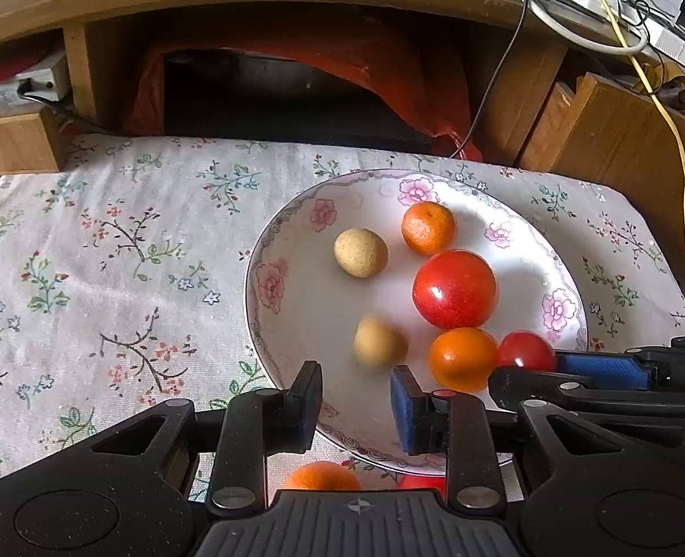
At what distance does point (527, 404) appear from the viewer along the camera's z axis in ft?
0.307

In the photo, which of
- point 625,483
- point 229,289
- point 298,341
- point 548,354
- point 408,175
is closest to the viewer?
point 625,483

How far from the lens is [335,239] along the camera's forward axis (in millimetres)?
246

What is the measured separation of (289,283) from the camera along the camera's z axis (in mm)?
217

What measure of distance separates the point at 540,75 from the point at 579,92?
83 mm

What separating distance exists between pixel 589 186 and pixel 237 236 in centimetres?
31.1

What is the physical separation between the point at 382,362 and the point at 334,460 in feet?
0.174

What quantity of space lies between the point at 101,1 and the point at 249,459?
0.282m

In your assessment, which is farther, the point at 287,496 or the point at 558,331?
the point at 558,331

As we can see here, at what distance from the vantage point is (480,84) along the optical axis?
46.7 cm

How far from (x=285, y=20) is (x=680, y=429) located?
413mm

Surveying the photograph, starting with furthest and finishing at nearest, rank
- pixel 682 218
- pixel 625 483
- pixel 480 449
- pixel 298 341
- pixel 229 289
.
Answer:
pixel 682 218
pixel 229 289
pixel 298 341
pixel 480 449
pixel 625 483

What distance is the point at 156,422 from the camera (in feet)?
0.285

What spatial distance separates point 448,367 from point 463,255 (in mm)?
58

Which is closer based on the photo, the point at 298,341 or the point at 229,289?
the point at 298,341

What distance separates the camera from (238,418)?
0.295 feet

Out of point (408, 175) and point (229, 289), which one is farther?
point (408, 175)

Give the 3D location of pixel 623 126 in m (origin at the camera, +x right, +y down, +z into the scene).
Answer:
(0.250, -0.137, 0.290)

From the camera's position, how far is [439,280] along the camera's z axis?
0.659ft

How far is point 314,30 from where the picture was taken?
1.103ft

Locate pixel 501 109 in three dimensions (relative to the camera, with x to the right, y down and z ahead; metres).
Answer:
(0.182, -0.195, 0.423)

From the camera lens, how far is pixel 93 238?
236 millimetres

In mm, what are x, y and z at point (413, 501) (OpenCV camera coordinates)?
(11, 36, 60)
